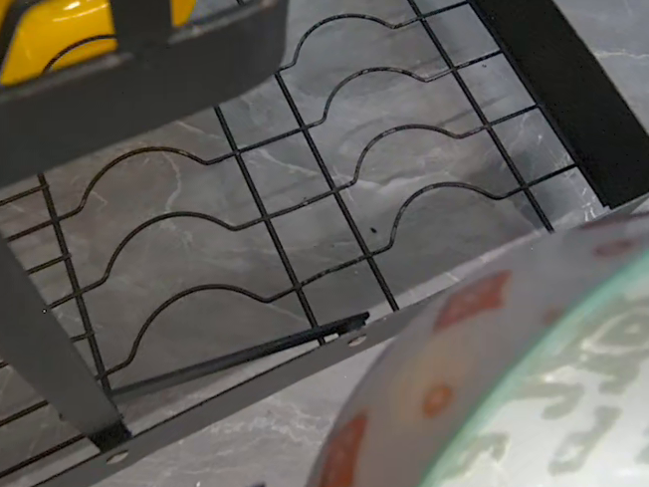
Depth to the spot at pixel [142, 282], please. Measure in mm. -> It's 324 millimeters away.
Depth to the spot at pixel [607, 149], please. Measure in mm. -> It's 324 millimeters away.
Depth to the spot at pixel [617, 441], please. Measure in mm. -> It's 133 millimeters away.
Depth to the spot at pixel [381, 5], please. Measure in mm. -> It's 393 millimeters away.
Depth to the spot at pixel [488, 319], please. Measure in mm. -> It's 76 millimeters away.
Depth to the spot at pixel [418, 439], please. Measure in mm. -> It's 70 millimeters away.
